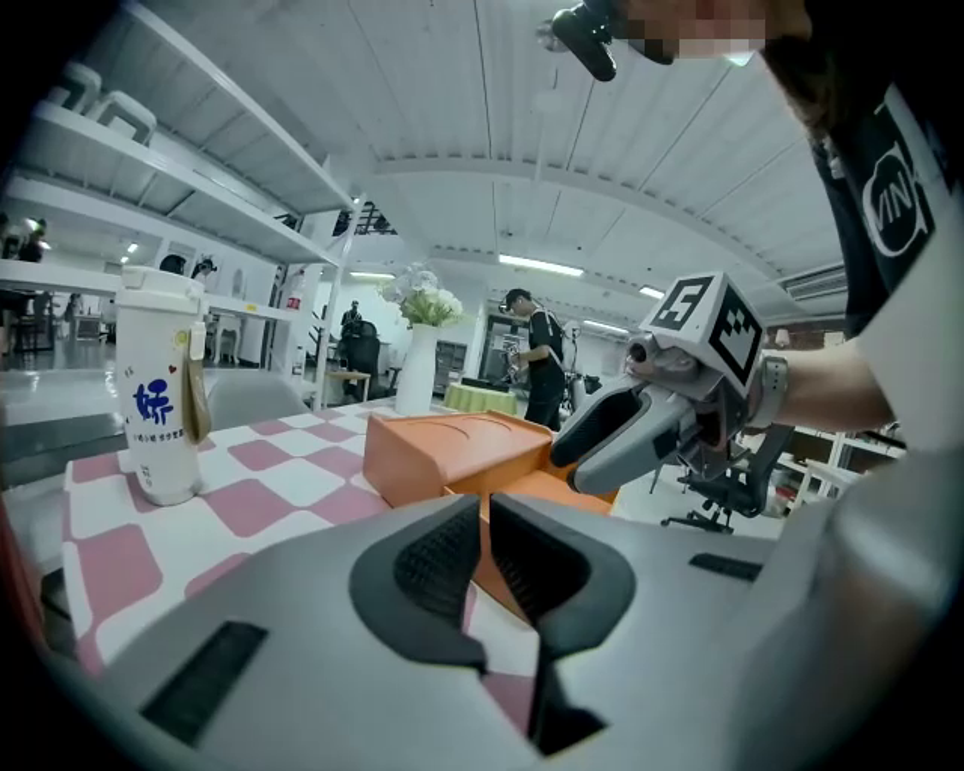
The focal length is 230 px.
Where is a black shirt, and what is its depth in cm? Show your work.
Location: (547, 375)
Edge pixels: (544, 310), (547, 393)
Apparent size = sqrt((547 - 544)^2 + (393 - 310)^2) = 83 px
Real size: about 65.3 cm
Depth = focal length * real size / apparent size = 230 * 65.3 / 83 = 181.0 cm
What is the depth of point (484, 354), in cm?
471.4
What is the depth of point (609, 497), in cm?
29.0
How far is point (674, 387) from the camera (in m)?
0.137
